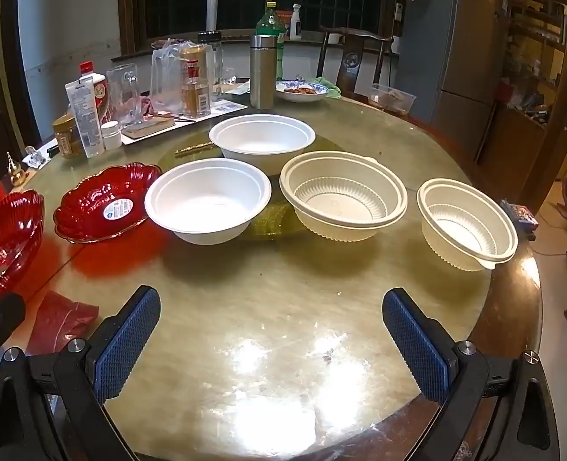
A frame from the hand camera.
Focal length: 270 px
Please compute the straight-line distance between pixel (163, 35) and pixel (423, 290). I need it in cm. 183.3 centimetres
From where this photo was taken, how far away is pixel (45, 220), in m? 0.309 metres
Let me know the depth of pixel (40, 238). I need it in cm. 21.3 centimetres
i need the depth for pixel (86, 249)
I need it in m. 0.282 metres
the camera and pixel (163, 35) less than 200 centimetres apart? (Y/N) Y
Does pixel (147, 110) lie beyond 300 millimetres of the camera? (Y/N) Y
